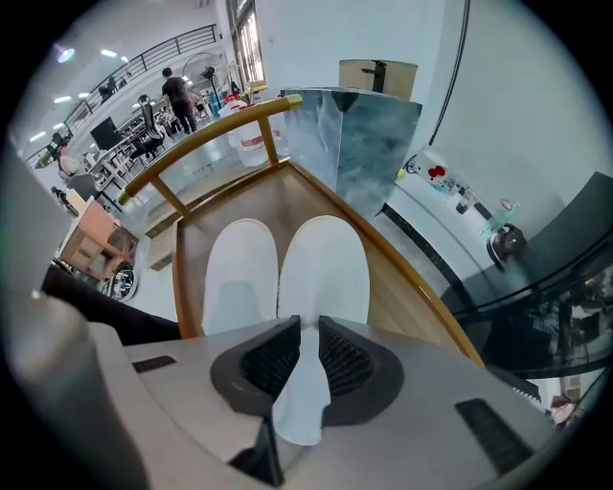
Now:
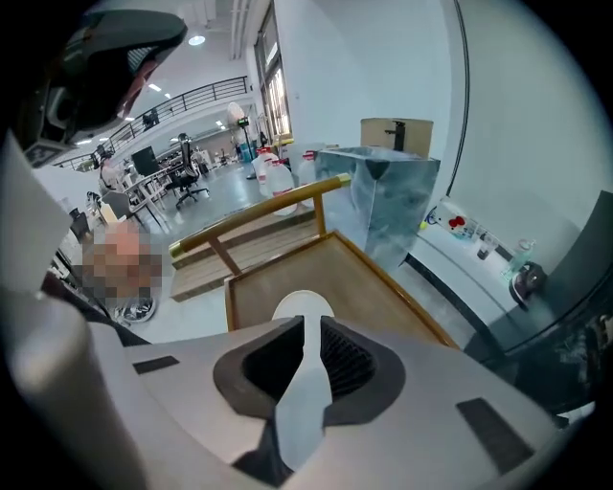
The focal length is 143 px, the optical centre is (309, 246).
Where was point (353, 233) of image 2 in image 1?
[322, 173]
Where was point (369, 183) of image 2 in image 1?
[336, 116]
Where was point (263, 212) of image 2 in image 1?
[204, 140]
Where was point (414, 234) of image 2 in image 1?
[391, 183]
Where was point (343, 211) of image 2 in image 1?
[312, 153]
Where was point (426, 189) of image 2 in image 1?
[405, 132]
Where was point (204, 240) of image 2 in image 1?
[146, 181]
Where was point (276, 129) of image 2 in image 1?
[249, 77]
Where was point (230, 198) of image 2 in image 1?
[198, 156]
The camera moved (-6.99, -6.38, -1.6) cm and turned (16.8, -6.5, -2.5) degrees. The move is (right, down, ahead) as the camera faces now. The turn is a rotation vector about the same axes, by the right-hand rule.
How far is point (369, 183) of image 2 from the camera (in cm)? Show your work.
In image 1: (336, 116)
Lens distortion: too large to triangulate
Depth ≈ 49.4 cm
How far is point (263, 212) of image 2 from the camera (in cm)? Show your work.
In image 1: (204, 140)
Lens distortion: too large to triangulate
Depth ≈ 27.3 cm
